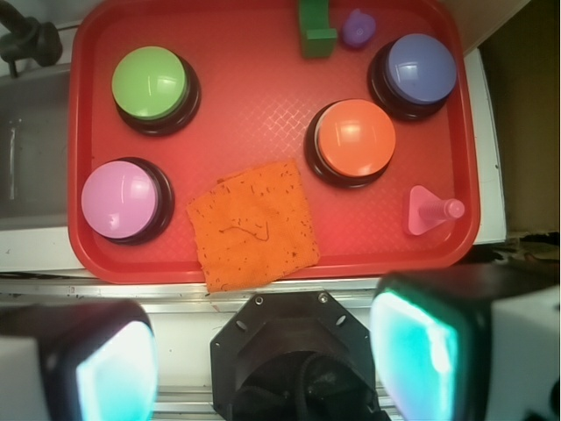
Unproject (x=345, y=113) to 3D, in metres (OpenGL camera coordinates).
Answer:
(0.070, 0.090, -0.254)

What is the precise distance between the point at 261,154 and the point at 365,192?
0.109m

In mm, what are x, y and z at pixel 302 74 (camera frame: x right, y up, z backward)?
(37, 143, -291)

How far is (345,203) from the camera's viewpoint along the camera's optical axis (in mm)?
286

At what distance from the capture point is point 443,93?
10.30 inches

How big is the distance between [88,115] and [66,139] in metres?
0.036

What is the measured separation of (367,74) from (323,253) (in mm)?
187

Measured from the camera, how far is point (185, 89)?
10.21 inches

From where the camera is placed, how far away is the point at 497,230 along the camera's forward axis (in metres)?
0.295

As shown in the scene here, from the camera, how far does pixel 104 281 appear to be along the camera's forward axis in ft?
0.909

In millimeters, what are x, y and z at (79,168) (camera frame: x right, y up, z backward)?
(-180, 44, -269)

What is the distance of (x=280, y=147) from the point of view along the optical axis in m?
0.286

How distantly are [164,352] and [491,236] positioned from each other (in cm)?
35.7

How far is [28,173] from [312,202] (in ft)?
0.963

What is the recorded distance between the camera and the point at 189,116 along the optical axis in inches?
10.88

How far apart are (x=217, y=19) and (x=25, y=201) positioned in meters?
0.274

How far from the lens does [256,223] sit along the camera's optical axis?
260mm

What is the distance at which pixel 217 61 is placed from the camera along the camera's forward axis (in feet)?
0.948
